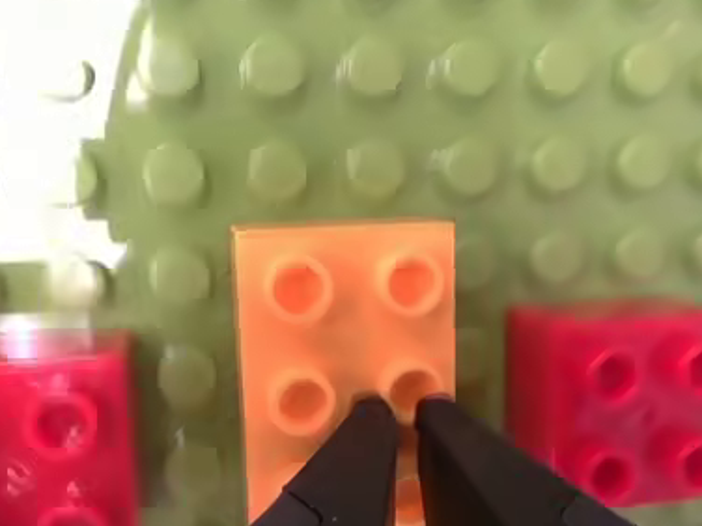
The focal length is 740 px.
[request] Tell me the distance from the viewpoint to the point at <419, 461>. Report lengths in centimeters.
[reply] 10.2 cm
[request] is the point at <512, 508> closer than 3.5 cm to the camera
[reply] no
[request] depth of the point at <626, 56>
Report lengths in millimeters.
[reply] 126 mm
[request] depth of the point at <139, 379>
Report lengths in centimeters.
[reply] 12.0 cm
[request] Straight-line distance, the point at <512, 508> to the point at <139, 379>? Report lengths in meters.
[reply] 0.071 m
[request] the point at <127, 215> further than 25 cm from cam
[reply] no
